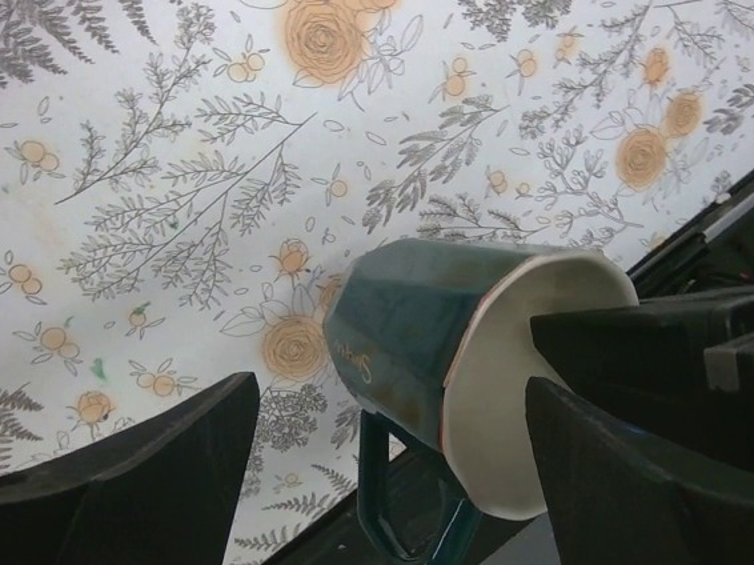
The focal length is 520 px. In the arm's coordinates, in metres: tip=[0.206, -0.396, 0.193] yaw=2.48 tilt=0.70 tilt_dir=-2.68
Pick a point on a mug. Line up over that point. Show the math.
Mug: pixel (436, 356)
Where the gripper would land: (347, 342)
Gap right in the image ≈ 0.011 m
Gap up in the image ≈ 0.011 m, after correcting for the viewing angle (in raw pixels, the point is below the landing spot)
Image right, in the arm's axes = (cos(yaw), sin(yaw)) = (cos(2.48), sin(2.48)) = (-0.789, 0.614)
Image up, in the arm's axes = (-sin(yaw), cos(yaw)) = (-0.614, -0.789)
Move = gap right * image right + gap up * image up = 0.011 * (-0.789, 0.614) + 0.011 * (-0.614, -0.789) = (-0.015, -0.002) m
Goal = tip + move = (0.206, -0.396) + (-0.015, -0.002) = (0.191, -0.398) m
Length of the move = sqrt((-0.015)^2 + (-0.002)^2) = 0.015 m
Lined up to begin with (within 0.02 m)? 0.015 < 0.02, so yes
